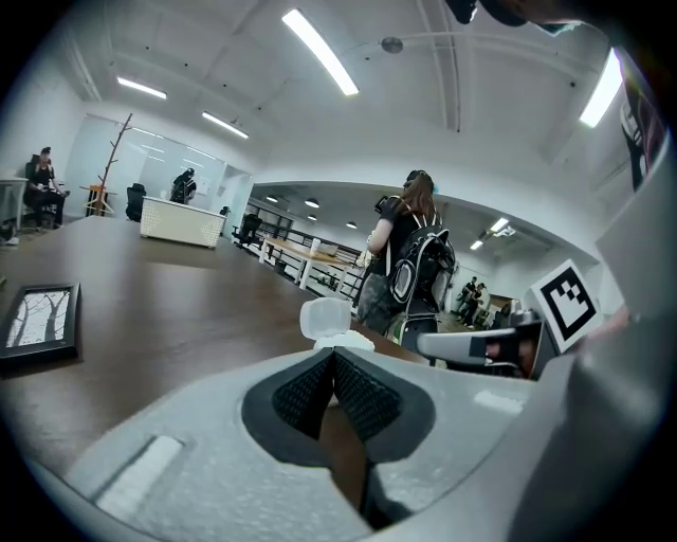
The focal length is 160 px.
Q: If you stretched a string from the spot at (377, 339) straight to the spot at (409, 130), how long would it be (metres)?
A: 3.23 m.
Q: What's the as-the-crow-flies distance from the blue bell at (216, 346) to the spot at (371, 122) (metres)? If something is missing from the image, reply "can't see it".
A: can't see it
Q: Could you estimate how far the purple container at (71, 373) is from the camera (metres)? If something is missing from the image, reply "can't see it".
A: can't see it
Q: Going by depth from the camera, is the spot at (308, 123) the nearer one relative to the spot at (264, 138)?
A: Yep.
